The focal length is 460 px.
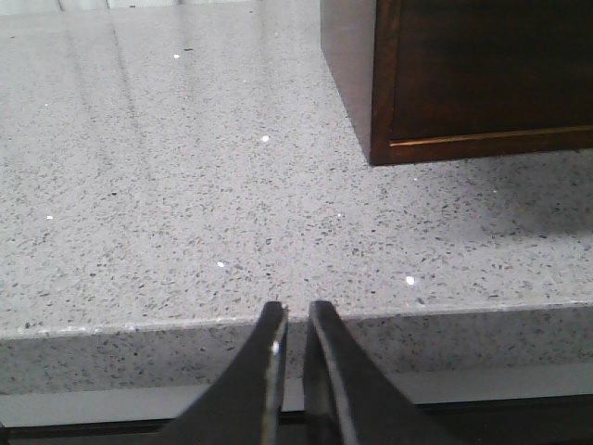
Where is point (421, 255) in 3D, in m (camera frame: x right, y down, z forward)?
(0.058, 0.024, 0.214)

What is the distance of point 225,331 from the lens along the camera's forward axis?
0.19 metres

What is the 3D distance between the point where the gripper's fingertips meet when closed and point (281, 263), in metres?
0.10

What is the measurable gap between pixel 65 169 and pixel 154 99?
125 millimetres

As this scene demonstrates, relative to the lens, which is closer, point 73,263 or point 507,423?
point 507,423

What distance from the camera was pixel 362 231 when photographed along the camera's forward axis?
9.12 inches

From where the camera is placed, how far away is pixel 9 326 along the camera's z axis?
0.20 meters

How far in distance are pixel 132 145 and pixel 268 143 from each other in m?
0.10

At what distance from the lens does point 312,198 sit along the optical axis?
259mm

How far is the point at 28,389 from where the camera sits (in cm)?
21.1

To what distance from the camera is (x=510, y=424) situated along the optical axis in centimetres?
20.0

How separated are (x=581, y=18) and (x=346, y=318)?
19.4 cm

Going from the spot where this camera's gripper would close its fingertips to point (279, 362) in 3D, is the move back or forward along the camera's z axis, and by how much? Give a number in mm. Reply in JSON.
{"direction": "back", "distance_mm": 33}

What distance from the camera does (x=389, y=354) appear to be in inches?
7.84

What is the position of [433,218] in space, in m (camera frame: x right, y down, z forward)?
(0.070, 0.007, 0.236)

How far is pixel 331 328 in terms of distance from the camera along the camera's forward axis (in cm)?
9.7

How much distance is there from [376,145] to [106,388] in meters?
0.19

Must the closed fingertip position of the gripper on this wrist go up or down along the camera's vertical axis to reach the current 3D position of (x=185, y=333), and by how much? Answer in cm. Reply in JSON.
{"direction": "down", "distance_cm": 2.1}

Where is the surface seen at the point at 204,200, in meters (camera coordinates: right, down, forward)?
(-0.054, -0.002, 0.266)

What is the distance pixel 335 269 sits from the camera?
210 mm

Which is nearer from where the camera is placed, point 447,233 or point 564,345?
point 564,345

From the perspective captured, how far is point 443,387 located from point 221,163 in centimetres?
18.4

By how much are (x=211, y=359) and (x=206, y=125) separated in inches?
7.94

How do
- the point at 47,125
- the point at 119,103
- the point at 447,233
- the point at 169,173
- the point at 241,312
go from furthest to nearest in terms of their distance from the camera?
the point at 119,103 → the point at 47,125 → the point at 169,173 → the point at 447,233 → the point at 241,312

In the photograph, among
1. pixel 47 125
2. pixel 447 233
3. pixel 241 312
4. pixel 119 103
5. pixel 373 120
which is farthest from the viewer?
pixel 119 103

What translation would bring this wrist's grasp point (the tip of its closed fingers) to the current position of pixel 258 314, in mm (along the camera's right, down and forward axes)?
(-16, 13, 76)

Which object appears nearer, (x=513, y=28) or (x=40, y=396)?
(x=40, y=396)
